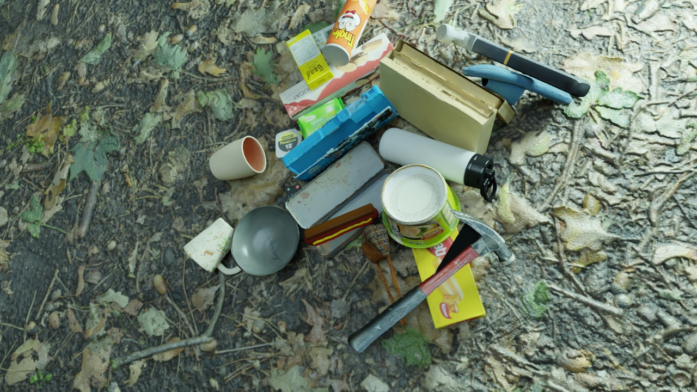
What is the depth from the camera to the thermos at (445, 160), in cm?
97.7
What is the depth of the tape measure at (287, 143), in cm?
111.4
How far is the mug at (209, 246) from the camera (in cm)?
106.7
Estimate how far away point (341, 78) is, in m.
1.087
